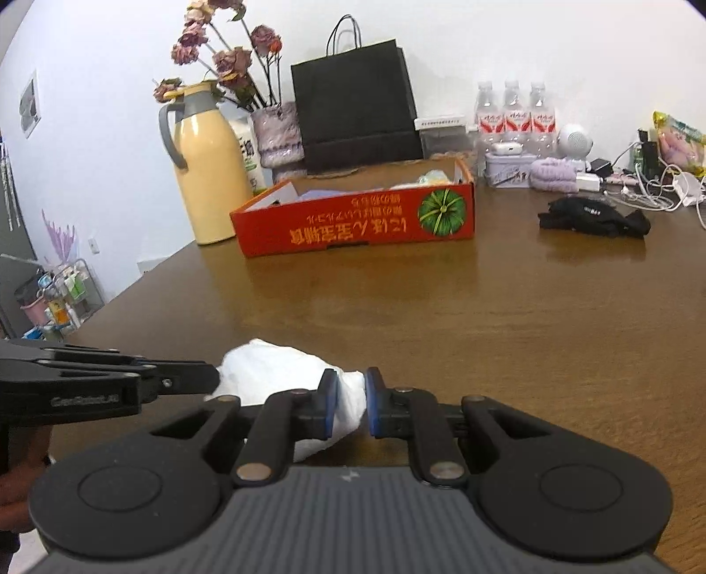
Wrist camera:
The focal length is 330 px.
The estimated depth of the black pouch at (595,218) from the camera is 0.319 meters.
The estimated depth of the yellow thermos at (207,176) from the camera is 0.521 meters.
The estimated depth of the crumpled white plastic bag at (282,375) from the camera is 0.163 meters.
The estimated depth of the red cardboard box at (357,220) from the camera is 0.392 meters.
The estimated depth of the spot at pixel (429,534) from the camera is 0.040 meters.
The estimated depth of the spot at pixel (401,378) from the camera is 0.209 meters.
